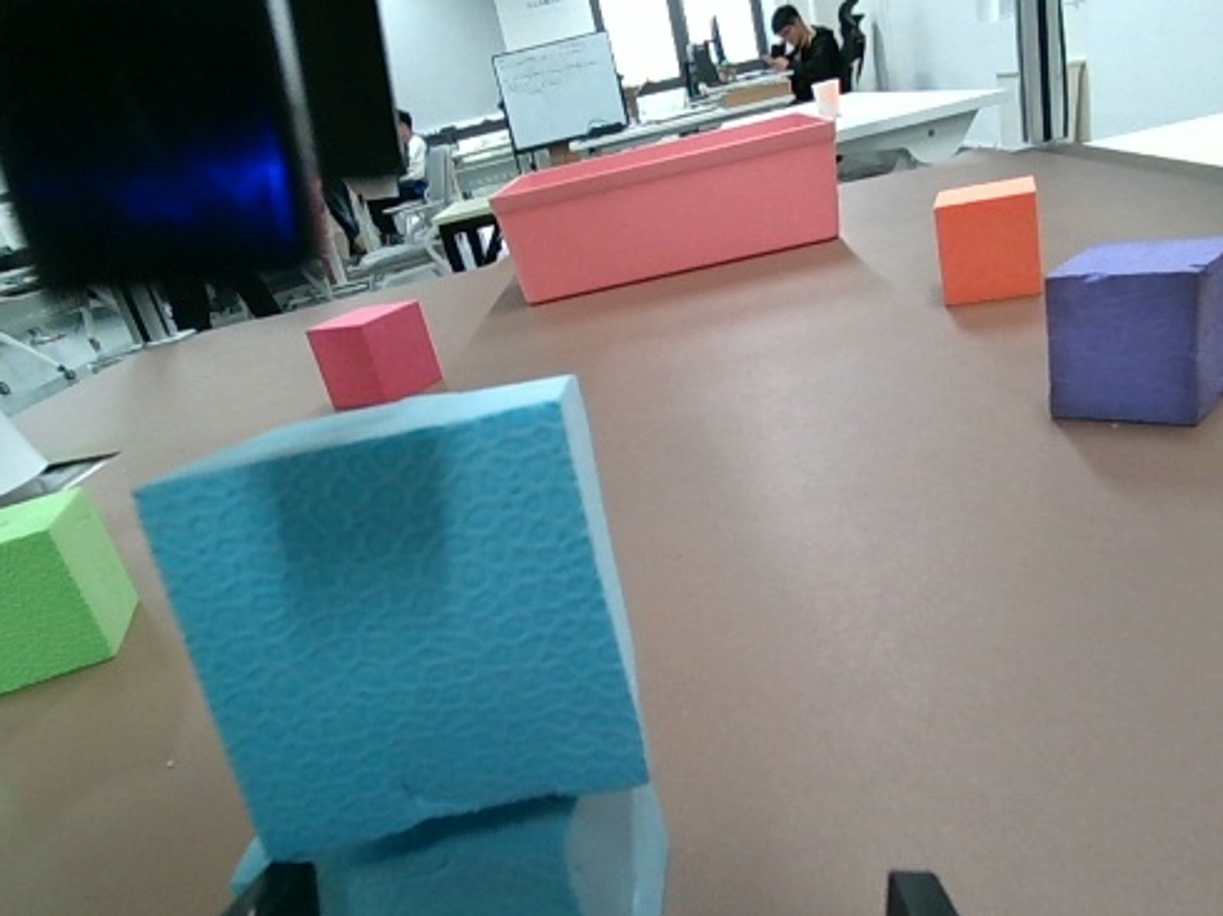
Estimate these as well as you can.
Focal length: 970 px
1. How wide do my fingers need to spread to hold the orange cube located at column 987, row 223 in cm? Answer in a sentence.
From the image, the width of the orange cube located at column 987, row 223 is estimated at 5.9 cm.
